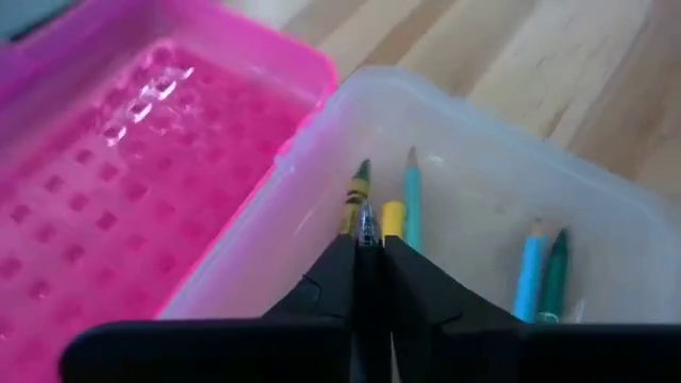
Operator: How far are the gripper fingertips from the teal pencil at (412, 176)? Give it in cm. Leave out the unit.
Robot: 6.0
